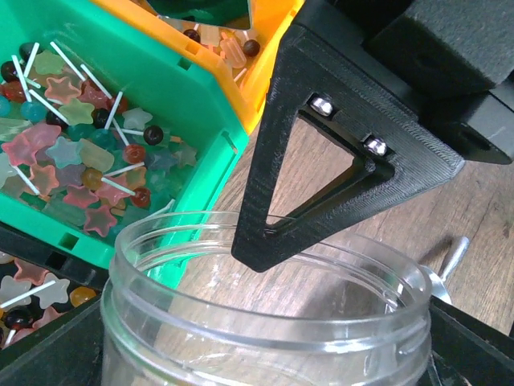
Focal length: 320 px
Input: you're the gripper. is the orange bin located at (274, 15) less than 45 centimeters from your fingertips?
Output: Yep
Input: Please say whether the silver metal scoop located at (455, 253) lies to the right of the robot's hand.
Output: Yep
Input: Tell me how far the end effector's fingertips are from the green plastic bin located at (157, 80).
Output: ~16.0 centimeters
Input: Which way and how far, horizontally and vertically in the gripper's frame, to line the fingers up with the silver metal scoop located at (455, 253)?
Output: 17.8 centimeters right / 9.7 centimeters down
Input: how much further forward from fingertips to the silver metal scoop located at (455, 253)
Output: ~16.5 centimeters
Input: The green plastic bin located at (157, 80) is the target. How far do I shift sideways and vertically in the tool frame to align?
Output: 6.5 centimeters left / 5.5 centimeters up
